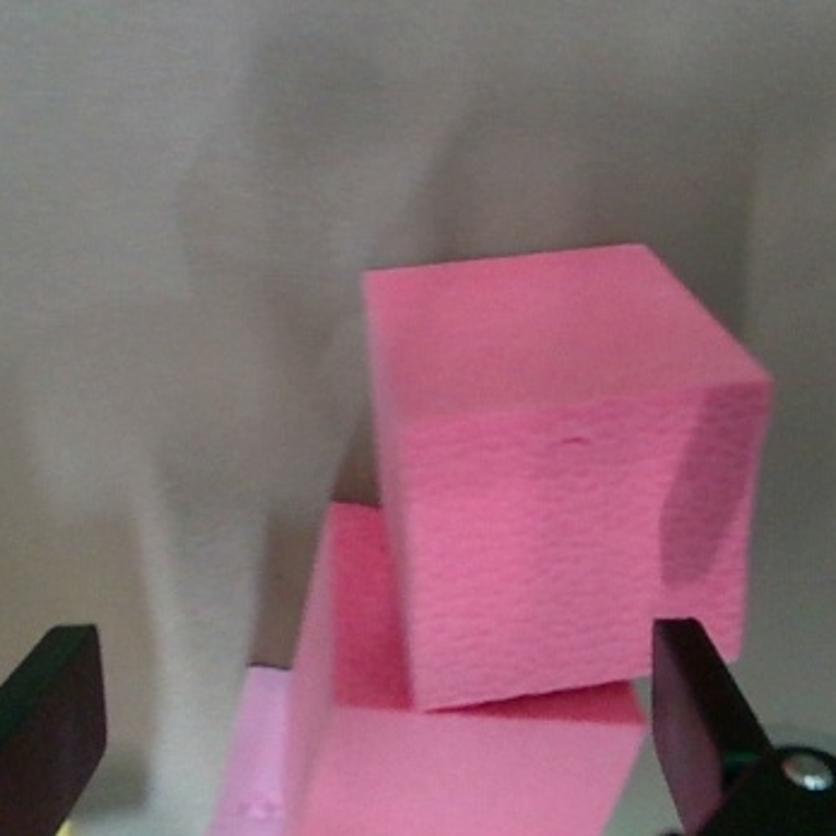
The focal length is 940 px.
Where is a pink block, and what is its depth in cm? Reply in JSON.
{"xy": [572, 420], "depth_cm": 14.1}
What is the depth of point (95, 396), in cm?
20.3
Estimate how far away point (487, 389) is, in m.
0.146
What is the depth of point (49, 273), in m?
0.191
